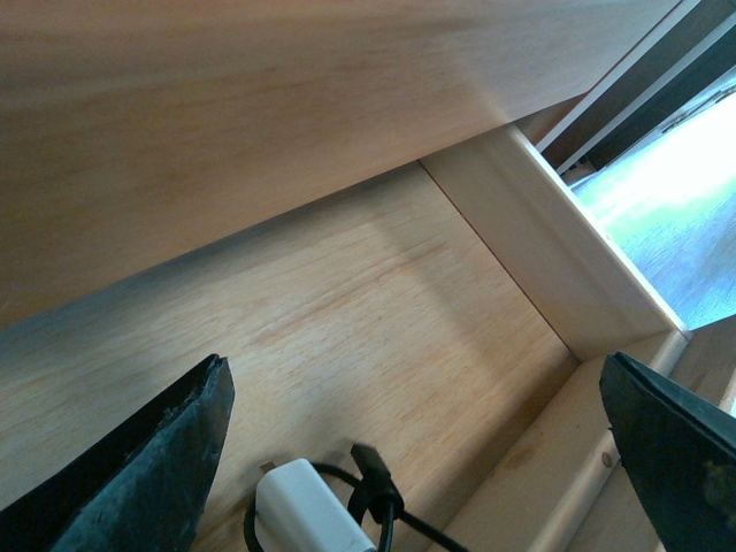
The camera is separated from pixel (216,438) by 9.2 cm.
The camera is separated from pixel (392,468) by 23.8 cm.
The camera is separated from pixel (725,445) by 7.0 cm.
The camera is separated from pixel (616,296) by 27.6 cm.
The camera is separated from pixel (346,446) by 23.5 cm.
The camera is separated from pixel (317,323) by 26.0 cm.
